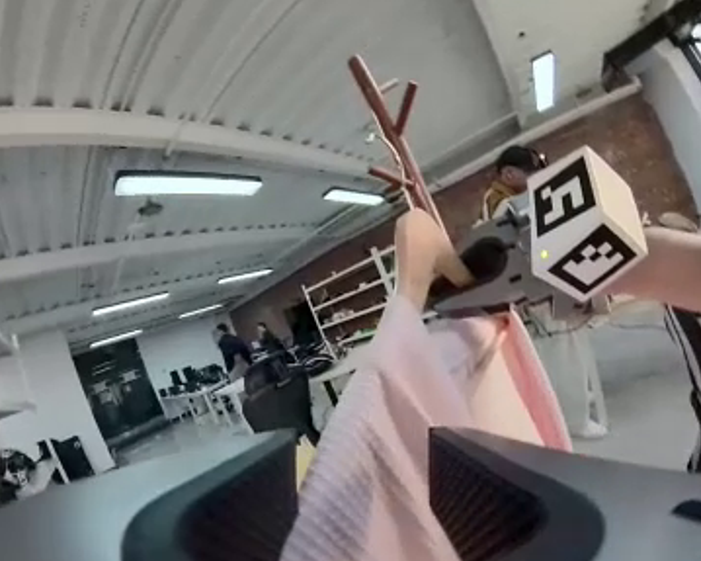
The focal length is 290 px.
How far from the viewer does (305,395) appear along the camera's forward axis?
180.8 centimetres

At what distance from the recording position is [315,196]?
13.685 ft

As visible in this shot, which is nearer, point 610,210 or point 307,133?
point 610,210

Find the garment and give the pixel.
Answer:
(371, 532)

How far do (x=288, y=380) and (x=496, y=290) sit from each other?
163.4cm

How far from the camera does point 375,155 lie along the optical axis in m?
3.602

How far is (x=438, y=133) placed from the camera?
3.579 m

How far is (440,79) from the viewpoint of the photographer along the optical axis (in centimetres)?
246.9

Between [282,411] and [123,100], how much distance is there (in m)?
2.081

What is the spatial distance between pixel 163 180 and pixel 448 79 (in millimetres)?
2644

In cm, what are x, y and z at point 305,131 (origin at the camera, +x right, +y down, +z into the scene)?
(-42.7, -138.5, 260.2)

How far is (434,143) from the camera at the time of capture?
3.825 meters

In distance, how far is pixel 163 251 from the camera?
328.2 centimetres

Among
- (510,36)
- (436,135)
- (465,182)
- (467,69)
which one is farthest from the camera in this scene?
(465,182)

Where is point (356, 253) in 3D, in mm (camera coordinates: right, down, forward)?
(102, -492, 5265)

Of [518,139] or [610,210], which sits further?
[518,139]

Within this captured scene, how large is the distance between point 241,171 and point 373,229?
2.736 meters

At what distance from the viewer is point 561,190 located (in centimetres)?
17.2
